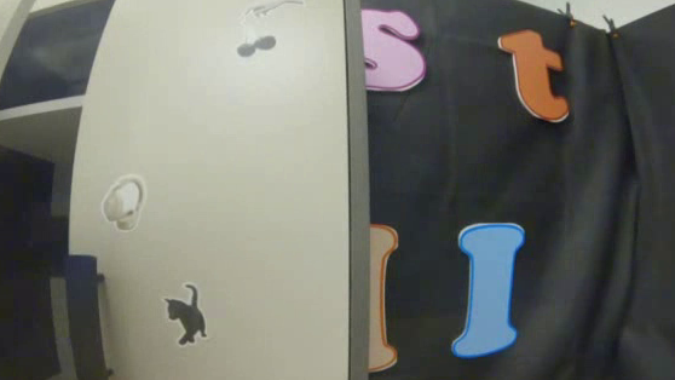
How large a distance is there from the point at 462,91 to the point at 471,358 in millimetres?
603

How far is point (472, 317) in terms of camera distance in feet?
2.208

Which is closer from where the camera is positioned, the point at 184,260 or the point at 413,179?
the point at 184,260

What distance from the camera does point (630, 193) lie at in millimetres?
700

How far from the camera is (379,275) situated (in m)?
0.681

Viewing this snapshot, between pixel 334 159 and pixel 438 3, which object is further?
pixel 438 3

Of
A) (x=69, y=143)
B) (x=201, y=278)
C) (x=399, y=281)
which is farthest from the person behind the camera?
(x=399, y=281)

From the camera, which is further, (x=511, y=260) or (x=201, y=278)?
(x=511, y=260)

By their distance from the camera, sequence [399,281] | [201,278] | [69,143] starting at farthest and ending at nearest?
1. [399,281]
2. [69,143]
3. [201,278]

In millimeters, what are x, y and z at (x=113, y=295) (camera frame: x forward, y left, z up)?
(279, 193, -97)

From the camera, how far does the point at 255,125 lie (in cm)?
31.4

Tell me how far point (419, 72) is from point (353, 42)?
439 millimetres

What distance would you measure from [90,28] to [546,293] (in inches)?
36.89

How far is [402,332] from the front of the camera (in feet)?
2.196

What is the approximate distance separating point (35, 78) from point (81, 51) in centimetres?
10.0

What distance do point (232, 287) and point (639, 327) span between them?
855 mm

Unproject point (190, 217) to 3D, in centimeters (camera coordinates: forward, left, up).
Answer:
(29.7, 11.9, -2.3)

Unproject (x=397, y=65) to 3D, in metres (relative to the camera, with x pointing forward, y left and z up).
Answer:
(0.731, -0.119, 0.283)

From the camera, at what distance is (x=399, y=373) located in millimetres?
659

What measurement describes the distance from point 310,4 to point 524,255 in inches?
24.76

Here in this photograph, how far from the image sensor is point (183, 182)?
0.991 ft

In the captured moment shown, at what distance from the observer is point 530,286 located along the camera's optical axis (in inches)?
26.77

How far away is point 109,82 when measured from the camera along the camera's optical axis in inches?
12.40
